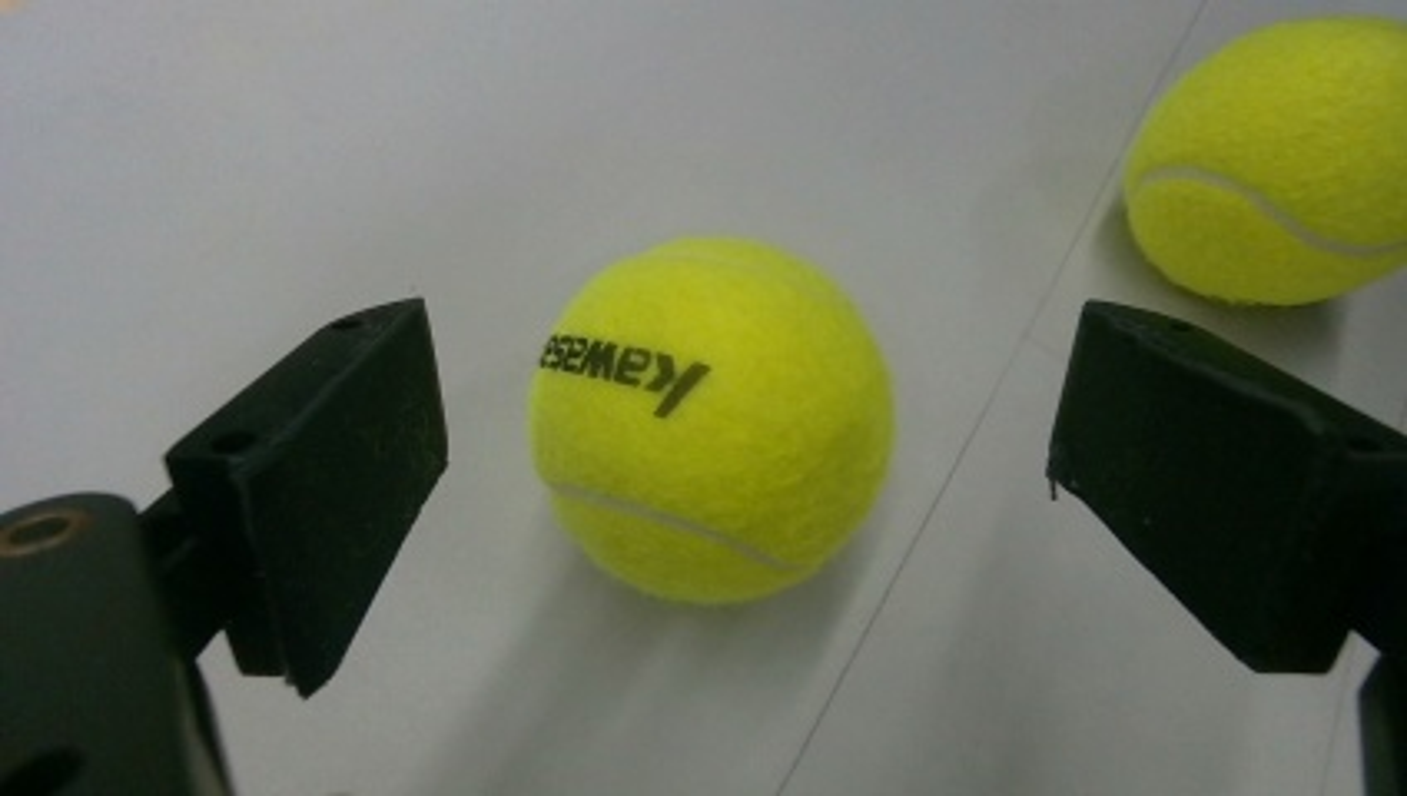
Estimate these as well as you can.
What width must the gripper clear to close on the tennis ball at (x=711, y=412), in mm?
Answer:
Somewhere near 59 millimetres.
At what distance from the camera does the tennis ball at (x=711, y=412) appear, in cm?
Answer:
About 10.4 centimetres.
